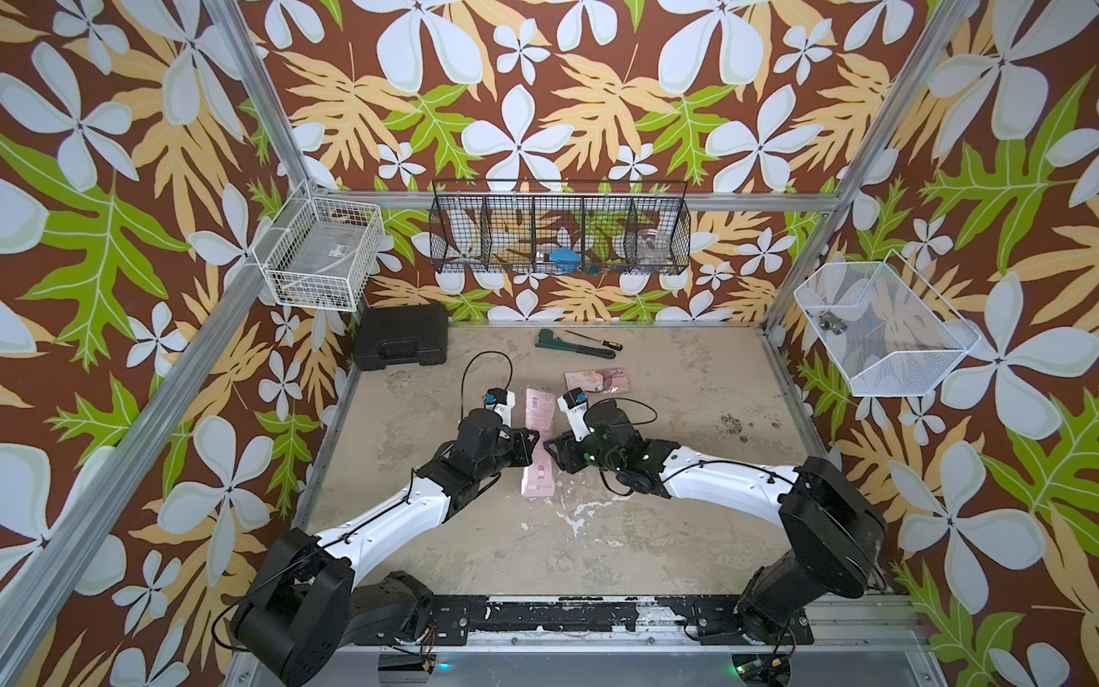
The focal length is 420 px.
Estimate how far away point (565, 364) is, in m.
1.152
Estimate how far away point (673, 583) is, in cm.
80.4
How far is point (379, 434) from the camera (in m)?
1.008
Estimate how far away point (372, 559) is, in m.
0.480
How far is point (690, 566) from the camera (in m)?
0.826
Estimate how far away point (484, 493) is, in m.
0.757
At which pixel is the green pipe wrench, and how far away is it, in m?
(545, 338), 1.182 m
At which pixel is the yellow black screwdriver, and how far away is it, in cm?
(611, 344), 117.2 cm
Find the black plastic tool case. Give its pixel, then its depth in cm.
(394, 334), 119.6 cm
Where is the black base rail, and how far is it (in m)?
(409, 624), 0.650 m
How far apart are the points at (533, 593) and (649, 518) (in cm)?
27.8
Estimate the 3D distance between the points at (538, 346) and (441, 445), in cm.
54.7
